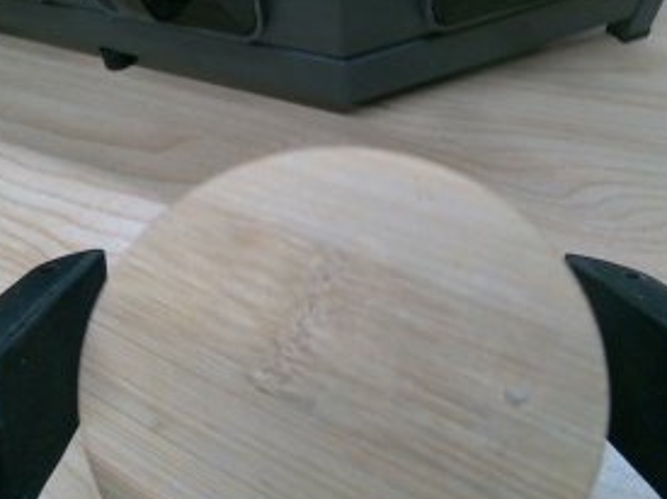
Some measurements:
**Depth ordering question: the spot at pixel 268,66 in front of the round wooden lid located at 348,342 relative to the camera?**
no

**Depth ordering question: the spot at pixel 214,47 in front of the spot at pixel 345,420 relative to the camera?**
no

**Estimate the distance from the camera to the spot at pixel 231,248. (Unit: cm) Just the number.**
7.8

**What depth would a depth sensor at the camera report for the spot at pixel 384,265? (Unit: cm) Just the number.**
7.5

